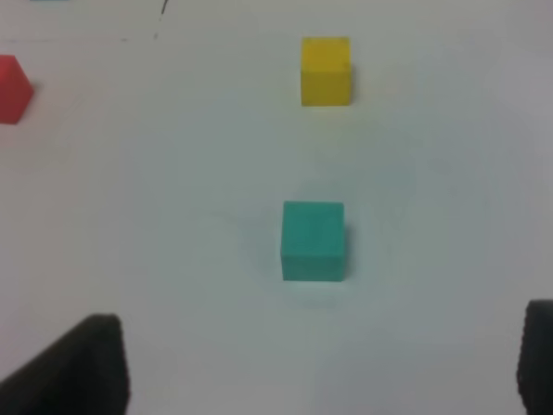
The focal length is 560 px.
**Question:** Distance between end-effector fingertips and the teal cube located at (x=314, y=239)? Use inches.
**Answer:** Around 9 in, I'd say.

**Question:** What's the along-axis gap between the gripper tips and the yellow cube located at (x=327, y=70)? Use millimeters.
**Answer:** About 348 mm along the axis.

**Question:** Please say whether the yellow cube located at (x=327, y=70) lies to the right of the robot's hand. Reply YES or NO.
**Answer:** YES

